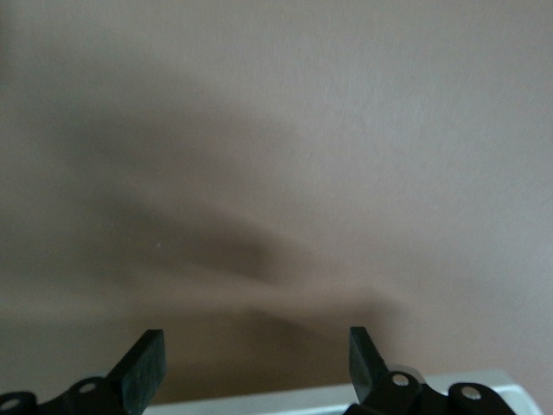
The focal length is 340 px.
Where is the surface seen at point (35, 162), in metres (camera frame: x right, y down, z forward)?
(-0.138, -0.028, 0.188)

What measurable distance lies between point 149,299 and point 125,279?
0.020 m

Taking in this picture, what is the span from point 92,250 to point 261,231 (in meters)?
0.105

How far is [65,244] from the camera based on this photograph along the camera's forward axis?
20.3cm

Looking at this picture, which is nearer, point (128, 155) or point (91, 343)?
point (128, 155)

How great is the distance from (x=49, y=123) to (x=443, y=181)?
0.232m

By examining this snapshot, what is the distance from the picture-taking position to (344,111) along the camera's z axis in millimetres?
191

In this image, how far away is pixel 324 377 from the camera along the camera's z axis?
0.246 m

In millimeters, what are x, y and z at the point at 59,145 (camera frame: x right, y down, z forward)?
(-124, -37, 186)

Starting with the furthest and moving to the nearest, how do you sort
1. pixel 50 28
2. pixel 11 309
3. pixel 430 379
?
pixel 430 379 → pixel 11 309 → pixel 50 28

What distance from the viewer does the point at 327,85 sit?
0.611ft

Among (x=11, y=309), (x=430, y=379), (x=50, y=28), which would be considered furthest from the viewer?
(x=430, y=379)

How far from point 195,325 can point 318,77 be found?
175 millimetres

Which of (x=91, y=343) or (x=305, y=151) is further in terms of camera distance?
(x=91, y=343)

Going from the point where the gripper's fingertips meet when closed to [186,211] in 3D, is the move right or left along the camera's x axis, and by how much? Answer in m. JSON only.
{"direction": "left", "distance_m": 0.046}

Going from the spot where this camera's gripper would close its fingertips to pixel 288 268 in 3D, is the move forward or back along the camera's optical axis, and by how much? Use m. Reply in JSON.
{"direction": "forward", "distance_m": 0.053}

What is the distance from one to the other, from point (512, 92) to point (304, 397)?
22.7cm

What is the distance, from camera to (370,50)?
0.182m

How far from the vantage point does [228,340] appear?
0.231 m

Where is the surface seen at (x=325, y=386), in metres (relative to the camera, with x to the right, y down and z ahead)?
(0.034, 0.130, 0.248)

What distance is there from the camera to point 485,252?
0.733 ft

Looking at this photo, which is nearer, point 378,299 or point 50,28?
point 50,28

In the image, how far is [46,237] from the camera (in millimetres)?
201

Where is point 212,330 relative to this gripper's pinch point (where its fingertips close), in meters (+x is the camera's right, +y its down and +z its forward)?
(-0.035, 0.019, 0.064)

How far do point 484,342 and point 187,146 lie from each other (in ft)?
0.824

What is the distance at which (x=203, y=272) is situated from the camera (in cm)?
21.5

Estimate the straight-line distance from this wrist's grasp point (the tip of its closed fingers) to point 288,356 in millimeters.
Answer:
86
